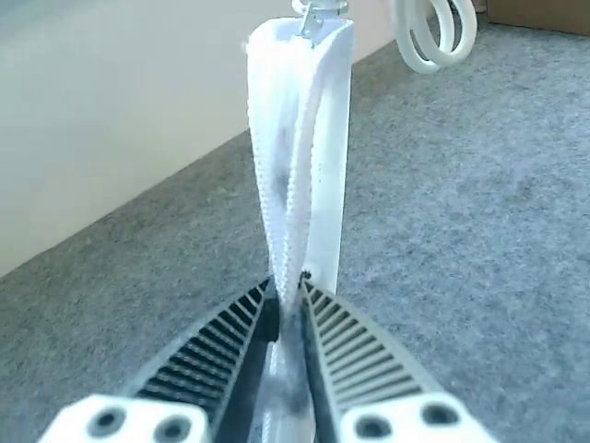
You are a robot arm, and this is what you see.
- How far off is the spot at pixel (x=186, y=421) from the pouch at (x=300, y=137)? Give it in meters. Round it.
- 0.09 meters
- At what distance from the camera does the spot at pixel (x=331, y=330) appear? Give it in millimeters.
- 102 millimeters
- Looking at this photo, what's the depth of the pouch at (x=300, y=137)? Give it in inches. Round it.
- 5 inches
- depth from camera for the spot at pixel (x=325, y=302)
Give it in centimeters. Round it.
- 12 centimeters
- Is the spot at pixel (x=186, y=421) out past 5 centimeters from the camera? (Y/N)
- Y
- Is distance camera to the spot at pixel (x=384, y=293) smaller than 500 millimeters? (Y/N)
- Y
